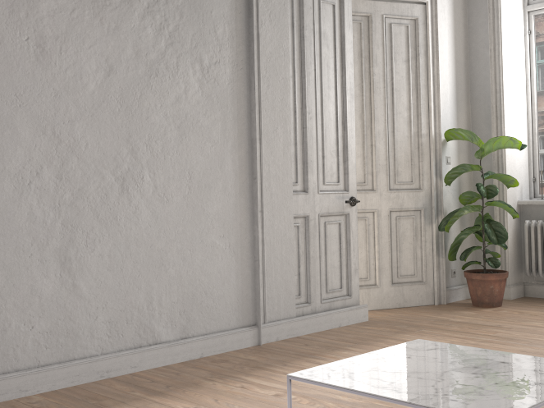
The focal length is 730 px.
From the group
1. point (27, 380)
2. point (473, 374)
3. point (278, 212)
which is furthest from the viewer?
point (278, 212)

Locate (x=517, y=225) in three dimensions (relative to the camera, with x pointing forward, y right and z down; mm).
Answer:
(7148, 2400, 207)

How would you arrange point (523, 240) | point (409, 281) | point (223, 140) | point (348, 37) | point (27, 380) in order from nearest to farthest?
1. point (27, 380)
2. point (223, 140)
3. point (348, 37)
4. point (409, 281)
5. point (523, 240)

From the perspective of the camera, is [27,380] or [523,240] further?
[523,240]

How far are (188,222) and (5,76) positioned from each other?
58.5 inches

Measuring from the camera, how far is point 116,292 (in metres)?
4.40

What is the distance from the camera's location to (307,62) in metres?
5.62

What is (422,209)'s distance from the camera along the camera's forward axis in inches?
266

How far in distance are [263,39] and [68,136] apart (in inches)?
69.2

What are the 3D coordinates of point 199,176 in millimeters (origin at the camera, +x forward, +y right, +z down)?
(4848, -482, -187)

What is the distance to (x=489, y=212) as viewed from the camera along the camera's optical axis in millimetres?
7150

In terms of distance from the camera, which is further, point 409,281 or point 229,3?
point 409,281

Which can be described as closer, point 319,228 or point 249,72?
point 249,72

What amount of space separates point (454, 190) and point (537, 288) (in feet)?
4.11

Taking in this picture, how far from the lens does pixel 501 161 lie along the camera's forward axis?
7034 mm

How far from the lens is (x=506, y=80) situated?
23.1ft

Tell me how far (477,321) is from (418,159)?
1626mm

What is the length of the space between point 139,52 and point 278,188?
147cm

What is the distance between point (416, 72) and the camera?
6.74 metres

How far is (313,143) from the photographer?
18.6ft

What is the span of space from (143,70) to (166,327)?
5.37 feet

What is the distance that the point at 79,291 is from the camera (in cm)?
422

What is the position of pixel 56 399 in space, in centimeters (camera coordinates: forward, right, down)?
(390, -115, 104)
